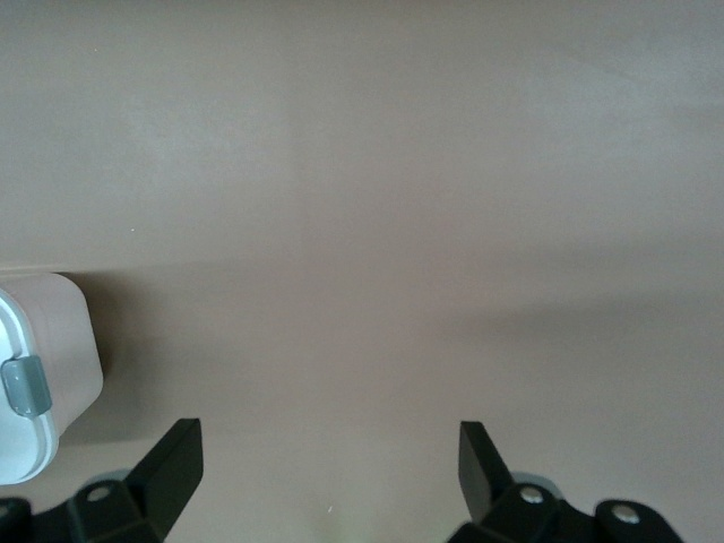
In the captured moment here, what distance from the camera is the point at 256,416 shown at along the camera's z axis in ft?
2.053

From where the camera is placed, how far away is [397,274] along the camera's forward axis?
22.56 inches

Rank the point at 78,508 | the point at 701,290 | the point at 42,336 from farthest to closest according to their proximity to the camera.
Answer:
1. the point at 701,290
2. the point at 42,336
3. the point at 78,508

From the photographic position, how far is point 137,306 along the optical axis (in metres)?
0.597

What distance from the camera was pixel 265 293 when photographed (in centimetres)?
58.6

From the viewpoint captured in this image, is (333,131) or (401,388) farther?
(401,388)

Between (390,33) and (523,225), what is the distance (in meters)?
0.283

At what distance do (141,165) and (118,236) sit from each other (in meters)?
0.101

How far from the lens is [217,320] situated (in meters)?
0.597

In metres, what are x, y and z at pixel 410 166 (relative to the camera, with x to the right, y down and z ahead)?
(0.056, -0.132, 0.544)

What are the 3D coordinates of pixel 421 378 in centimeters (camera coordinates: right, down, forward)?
(7.8, 14.5, 60.3)

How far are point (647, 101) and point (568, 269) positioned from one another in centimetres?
21.9

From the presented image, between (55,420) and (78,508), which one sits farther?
(55,420)

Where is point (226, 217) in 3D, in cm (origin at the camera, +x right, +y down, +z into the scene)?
(-17.8, -7.2, 56.6)

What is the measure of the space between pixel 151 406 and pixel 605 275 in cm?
65.3

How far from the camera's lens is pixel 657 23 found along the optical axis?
499mm

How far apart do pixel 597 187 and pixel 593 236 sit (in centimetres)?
6.2

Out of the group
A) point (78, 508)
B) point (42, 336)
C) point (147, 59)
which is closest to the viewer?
point (78, 508)

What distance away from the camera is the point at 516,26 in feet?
1.658

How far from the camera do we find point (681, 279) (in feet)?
1.840

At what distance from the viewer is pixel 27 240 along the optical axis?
0.582 metres

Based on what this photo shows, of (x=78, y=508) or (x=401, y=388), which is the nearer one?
(x=78, y=508)

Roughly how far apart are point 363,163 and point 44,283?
421 millimetres
